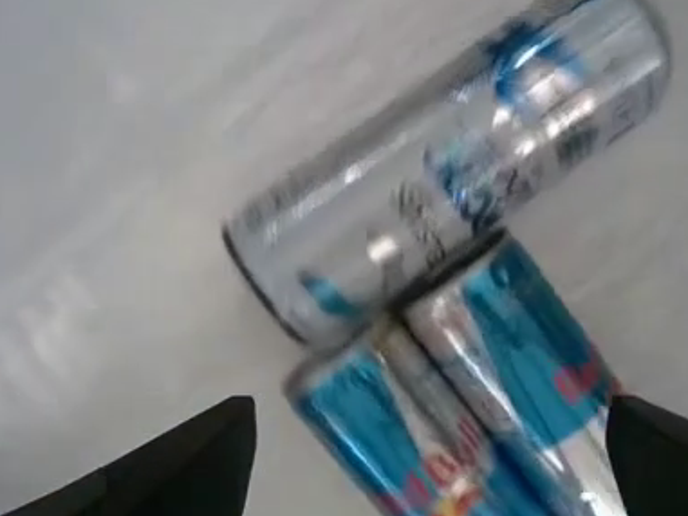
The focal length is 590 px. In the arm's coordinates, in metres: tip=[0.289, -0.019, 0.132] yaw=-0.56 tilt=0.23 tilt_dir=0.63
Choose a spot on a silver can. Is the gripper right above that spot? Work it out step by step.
Silver can: at (448, 168)
Going straight down, the gripper lands at: (381, 341)
Offset right in the picture ≈ 0.020 m
Offset up in the picture ≈ 0.055 m
Picture right, in the arm's axes = (cos(yaw), sin(yaw)) = (cos(-0.56), sin(-0.56)) = (0.847, -0.531)
Picture up, in the arm's axes = (-sin(yaw), cos(yaw)) = (0.531, 0.847)
Move = offset right × picture right + offset up × picture up = 0.020 × (0.847, -0.531) + 0.055 × (0.531, 0.847) = (0.046, 0.036) m
Goal = tip + move = (0.289, -0.019) + (0.046, 0.036) = (0.335, 0.017) m
Distance to move = √(0.046² + 0.036²) = 0.058 m
Lined up (within 0.02 m)? 0.058 ≥ 0.02, so no
